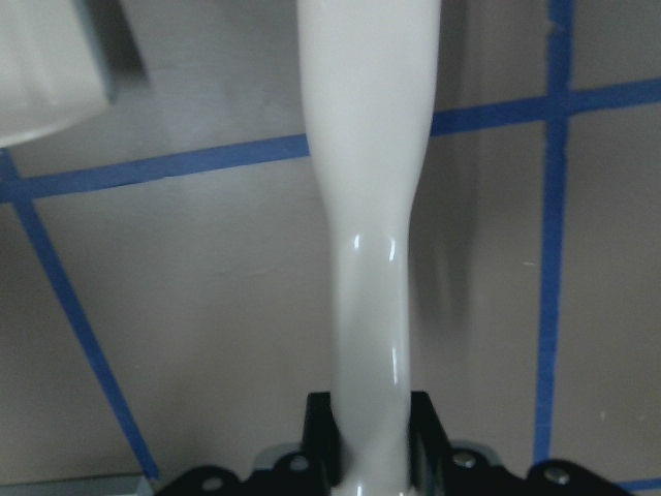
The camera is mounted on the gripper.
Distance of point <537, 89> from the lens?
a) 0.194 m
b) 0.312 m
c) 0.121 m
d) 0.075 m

a

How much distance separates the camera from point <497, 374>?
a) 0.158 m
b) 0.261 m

b

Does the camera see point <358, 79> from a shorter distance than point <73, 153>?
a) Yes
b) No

a

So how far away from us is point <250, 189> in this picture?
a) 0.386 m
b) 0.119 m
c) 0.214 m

c

